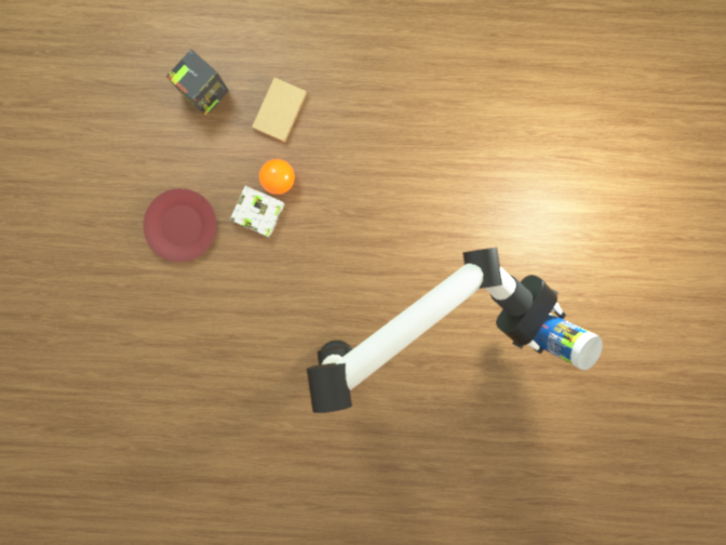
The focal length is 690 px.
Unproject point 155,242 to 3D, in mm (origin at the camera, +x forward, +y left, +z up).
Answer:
(1429, 430, 61)

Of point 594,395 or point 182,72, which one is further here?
point 594,395

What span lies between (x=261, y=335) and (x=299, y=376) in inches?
4.55

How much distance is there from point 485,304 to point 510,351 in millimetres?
111

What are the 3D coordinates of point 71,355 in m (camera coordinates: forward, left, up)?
(1.433, 0.605, -0.172)

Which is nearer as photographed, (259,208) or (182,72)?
(182,72)

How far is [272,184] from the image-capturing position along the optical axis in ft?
4.552

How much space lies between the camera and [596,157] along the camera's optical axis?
1.457 m

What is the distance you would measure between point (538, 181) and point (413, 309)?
55.4 cm

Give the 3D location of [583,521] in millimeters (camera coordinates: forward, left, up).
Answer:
(1434, -453, -511)

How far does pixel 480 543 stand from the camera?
1.431 meters

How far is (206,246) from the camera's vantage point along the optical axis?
1.428m

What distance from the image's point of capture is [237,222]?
141.7cm

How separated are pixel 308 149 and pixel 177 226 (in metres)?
0.316

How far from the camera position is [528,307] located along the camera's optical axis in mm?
1192

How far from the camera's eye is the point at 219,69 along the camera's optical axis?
145.4 centimetres

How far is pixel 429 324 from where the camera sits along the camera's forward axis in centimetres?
105.6

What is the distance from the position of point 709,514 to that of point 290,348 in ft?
3.034

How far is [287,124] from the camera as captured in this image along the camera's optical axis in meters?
1.432

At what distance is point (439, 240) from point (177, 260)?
542 mm
